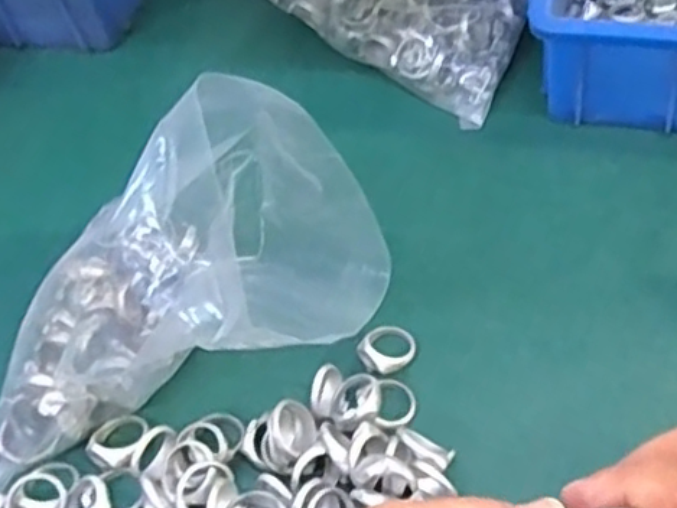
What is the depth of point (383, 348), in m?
0.349
